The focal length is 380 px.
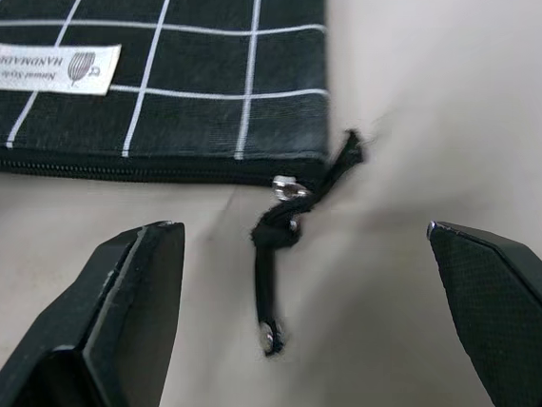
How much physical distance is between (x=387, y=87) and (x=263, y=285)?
8.5 cm

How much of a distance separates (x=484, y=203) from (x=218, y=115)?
0.09 metres

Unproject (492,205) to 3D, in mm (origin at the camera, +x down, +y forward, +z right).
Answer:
(1, 113, 66)

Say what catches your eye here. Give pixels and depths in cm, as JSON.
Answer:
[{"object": "zipper", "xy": [108, 167], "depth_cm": 12.4}]

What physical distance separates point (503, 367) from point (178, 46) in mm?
139

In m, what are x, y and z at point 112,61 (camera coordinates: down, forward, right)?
(-0.053, 0.138, -0.059)

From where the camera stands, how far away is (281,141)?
123 mm

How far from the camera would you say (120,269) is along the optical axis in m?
0.07

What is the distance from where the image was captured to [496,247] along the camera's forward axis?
7.2cm

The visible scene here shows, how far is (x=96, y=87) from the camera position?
0.13 metres

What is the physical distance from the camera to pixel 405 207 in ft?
0.38

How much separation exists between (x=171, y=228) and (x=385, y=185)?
6.9cm

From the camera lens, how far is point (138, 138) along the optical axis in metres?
0.12

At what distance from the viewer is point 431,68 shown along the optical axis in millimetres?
140

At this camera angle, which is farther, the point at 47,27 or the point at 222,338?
the point at 47,27

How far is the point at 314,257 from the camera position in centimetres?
11.3
